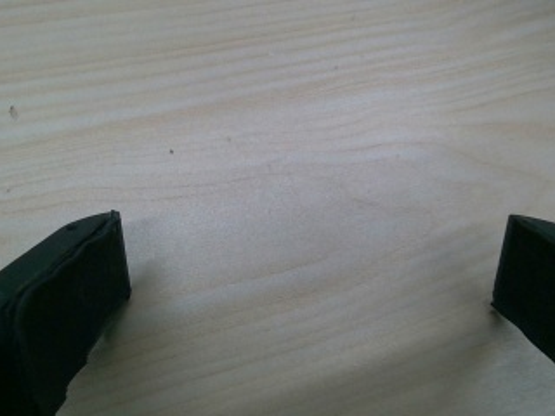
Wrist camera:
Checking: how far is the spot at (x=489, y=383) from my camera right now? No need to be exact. about 9 centimeters
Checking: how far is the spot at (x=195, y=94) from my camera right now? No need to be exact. about 13 centimeters
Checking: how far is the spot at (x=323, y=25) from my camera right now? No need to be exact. about 14 centimeters
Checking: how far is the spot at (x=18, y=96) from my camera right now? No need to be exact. about 12 centimeters
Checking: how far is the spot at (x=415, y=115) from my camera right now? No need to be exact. about 12 centimeters
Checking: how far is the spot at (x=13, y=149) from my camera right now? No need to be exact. about 12 centimeters
